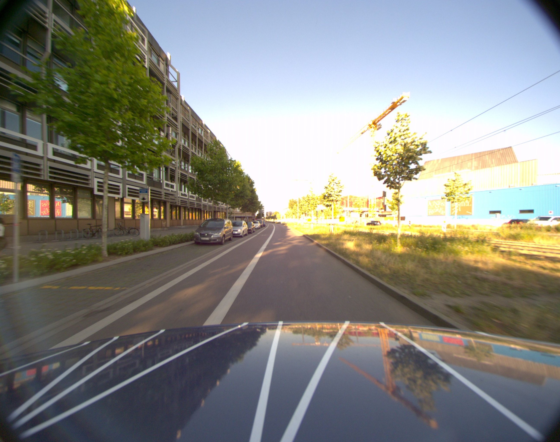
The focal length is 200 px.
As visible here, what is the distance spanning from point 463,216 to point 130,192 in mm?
66678

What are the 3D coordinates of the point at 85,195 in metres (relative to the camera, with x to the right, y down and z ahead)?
(-13.89, -1.99, 13.99)

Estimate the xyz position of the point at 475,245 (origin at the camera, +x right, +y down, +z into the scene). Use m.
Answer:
(7.38, 0.83, 7.48)

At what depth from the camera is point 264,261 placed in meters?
7.98

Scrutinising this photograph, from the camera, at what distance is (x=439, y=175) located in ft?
241

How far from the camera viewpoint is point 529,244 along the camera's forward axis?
1145cm

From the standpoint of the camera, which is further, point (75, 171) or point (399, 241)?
point (75, 171)

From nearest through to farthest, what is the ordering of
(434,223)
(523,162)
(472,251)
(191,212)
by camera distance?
(472,251)
(191,212)
(434,223)
(523,162)

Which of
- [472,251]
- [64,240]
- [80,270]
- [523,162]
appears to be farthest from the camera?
[523,162]

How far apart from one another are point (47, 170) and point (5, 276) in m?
9.72

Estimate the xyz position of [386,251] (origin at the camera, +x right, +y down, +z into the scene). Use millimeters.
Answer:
(4413, 1209, 8240)

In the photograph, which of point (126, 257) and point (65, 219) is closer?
point (126, 257)

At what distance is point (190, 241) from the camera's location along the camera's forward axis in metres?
13.4

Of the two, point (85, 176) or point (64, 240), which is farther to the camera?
point (85, 176)

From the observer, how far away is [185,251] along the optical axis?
34.2 feet

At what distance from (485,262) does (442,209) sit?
193ft

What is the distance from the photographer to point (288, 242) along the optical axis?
14.0 m

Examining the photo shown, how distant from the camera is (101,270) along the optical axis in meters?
6.34

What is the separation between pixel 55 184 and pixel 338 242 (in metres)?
17.9

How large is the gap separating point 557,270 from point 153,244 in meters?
15.5

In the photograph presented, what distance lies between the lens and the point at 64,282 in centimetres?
511

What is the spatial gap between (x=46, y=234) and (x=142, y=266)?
8.56 m

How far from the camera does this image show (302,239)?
53.1 feet
